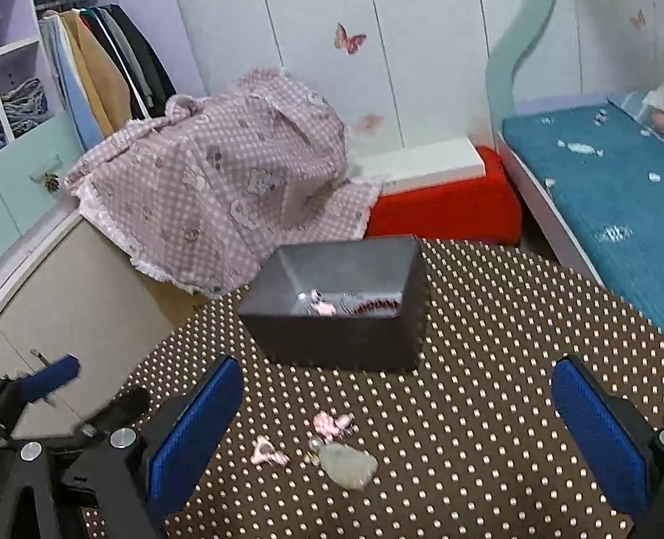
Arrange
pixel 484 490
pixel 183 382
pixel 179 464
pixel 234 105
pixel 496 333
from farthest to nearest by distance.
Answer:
pixel 234 105 → pixel 183 382 → pixel 496 333 → pixel 484 490 → pixel 179 464

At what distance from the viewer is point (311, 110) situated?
1.175 m

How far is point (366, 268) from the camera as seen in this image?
1.176 ft

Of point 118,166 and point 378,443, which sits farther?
point 118,166

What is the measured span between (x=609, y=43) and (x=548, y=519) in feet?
5.565

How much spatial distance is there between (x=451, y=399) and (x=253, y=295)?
186mm

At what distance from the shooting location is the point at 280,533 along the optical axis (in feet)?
0.719

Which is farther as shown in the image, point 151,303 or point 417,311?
point 151,303

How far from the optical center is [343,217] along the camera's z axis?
1307mm

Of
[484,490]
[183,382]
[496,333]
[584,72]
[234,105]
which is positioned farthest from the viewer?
[584,72]

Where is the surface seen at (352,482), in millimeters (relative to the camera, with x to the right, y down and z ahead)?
(9, 143, 229)

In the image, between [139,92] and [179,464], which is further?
[139,92]

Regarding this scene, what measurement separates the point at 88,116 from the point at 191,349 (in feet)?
3.310

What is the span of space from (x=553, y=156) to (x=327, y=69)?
2.955 feet

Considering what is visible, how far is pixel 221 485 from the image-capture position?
0.263 meters

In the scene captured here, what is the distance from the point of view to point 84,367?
0.860 meters

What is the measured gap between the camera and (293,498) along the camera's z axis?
0.790 feet

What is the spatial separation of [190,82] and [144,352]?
1.041 metres

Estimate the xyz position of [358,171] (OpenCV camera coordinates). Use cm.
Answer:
(9.7, -36.9, 142.0)

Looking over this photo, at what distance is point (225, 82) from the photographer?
1411 mm

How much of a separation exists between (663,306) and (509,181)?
0.920 m

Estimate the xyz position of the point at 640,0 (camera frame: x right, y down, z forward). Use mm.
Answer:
(1204, -1115, 880)

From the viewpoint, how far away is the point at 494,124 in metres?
1.368
